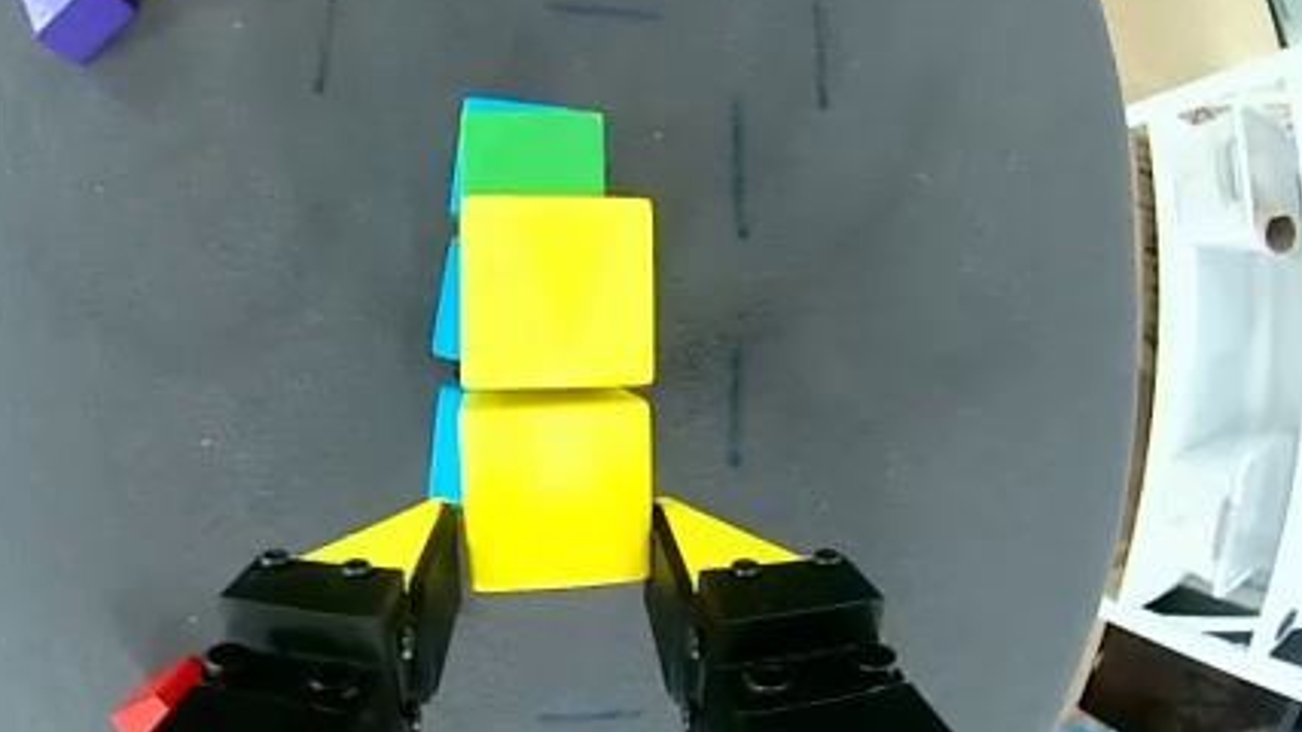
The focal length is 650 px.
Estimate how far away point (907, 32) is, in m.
0.20
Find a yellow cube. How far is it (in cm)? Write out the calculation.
Location: (559, 462)
Edge pixels: (466, 493), (652, 489)
Size in the image = √((652 - 466)² + (493 - 489)²) = 186 px
Physical size ≈ 2.8 cm
Depth = focal length × physical size / size in the image = 650 × 2.8 / 186 = 9.8 cm
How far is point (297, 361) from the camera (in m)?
0.18
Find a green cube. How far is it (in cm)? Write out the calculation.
Location: (516, 150)
Edge pixels: (461, 150), (602, 150)
Size in the image = 602 - 461 = 141 px
Physical size ≈ 2.9 cm
Depth = focal length × physical size / size in the image = 650 × 2.9 / 141 = 13.4 cm
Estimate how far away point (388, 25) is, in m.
0.18
